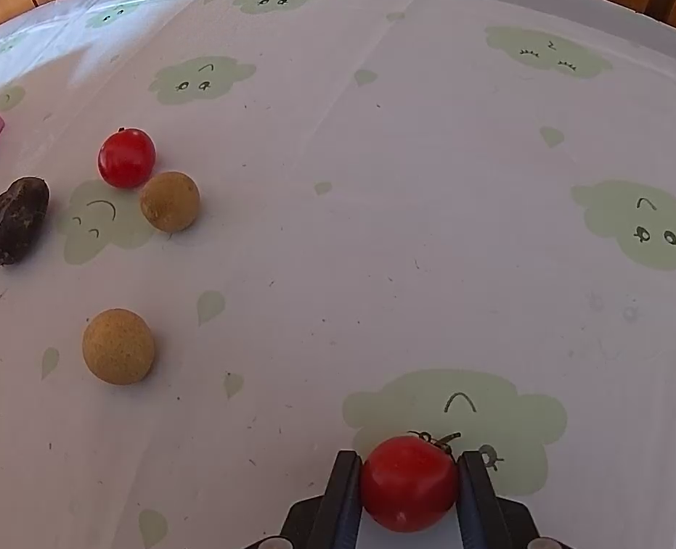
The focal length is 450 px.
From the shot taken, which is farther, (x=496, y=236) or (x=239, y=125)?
(x=239, y=125)

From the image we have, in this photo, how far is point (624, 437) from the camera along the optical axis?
11.2 cm

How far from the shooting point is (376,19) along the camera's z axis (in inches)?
9.10

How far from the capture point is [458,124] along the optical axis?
182 mm

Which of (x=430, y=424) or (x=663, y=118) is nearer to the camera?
(x=430, y=424)

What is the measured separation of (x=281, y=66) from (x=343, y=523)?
21.4 centimetres

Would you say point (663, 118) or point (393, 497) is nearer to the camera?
point (393, 497)

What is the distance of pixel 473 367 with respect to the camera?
13.1 centimetres

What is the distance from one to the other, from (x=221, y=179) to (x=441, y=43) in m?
0.135

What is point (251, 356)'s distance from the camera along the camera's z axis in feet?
0.470

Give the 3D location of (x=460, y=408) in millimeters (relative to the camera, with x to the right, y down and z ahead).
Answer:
(37, 40, 126)

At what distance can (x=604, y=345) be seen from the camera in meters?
0.128

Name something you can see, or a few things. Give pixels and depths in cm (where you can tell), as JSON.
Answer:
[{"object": "red tomato", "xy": [409, 485], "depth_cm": 9.9}, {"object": "dark fruit", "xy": [15, 220]}, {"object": "cloud-print tablecloth", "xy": [491, 202], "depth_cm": 16.0}]

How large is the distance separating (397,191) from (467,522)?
12.0cm

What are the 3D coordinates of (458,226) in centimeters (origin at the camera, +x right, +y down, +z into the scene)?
(4.3, -1.8, 15.7)

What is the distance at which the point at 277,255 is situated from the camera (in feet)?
0.528

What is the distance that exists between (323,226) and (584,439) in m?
0.116

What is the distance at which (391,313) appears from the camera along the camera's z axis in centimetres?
14.4
